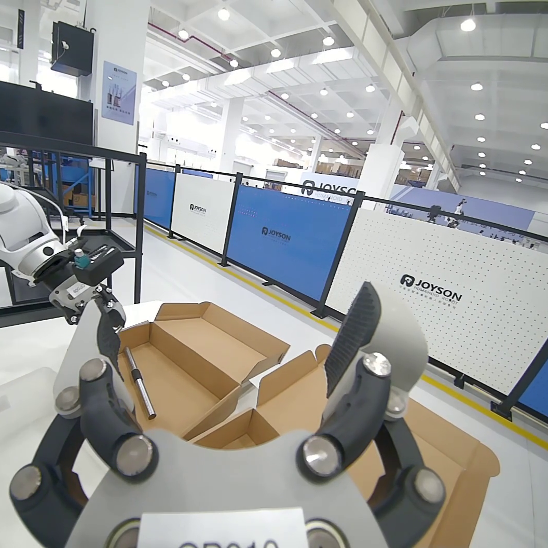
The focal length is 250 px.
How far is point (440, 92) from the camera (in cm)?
359.0
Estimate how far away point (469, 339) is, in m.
1.374
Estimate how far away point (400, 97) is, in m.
3.205
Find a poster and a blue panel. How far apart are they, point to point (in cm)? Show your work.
Poster: pixel (117, 94), depth ≈ 252.8 cm
Blue panel: pixel (277, 233), depth ≈ 234.5 cm
Gap across the image ≈ 224.5 cm
Depth gap = 252.8 − 234.5 = 18.3 cm
Distance = √(gap across the image² + depth gap²) = √(224.5² + 18.3²) = 225.2 cm
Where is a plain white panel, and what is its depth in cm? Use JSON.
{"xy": [199, 207], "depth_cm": 310.9}
